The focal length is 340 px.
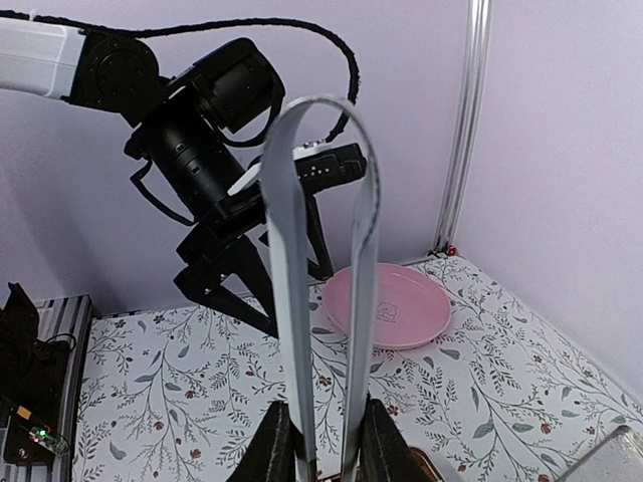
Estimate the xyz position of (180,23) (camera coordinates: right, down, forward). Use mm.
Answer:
(-191, -289, 370)

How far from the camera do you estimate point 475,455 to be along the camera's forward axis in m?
0.298

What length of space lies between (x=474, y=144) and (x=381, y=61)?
0.261 meters

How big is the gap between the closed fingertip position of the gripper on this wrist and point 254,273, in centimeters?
13.2

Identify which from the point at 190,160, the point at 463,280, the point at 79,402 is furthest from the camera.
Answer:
the point at 463,280

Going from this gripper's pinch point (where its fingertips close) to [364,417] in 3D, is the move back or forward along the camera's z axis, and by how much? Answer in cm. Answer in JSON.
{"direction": "back", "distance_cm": 1.7}

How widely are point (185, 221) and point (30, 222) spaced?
353 millimetres

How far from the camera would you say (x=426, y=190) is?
0.670 meters

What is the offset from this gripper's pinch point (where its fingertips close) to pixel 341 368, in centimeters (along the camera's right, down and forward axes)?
(2.2, 11.4, 32.4)

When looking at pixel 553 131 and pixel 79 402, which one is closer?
pixel 79 402

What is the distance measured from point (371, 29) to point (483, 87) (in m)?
0.260

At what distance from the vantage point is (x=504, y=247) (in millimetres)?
593

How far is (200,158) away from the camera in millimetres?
244

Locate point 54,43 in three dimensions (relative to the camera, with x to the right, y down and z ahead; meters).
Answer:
(-0.188, -0.137, 0.162)

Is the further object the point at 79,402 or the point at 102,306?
the point at 102,306

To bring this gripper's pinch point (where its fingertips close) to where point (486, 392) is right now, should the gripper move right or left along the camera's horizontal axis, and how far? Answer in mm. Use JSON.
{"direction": "right", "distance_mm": 211}

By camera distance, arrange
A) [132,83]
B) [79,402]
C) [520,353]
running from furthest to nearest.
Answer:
1. [520,353]
2. [79,402]
3. [132,83]

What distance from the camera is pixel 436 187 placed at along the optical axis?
0.677 meters

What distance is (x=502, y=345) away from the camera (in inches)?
17.74

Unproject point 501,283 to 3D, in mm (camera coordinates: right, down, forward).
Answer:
(353, 89, 607)

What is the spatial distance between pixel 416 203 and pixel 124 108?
0.576 metres

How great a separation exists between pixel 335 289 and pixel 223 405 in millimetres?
260

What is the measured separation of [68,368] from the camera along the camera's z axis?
34.8 centimetres

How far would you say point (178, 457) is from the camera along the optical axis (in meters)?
0.283

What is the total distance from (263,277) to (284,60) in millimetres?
369

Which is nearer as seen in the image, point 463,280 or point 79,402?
point 79,402

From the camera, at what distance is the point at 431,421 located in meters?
0.344
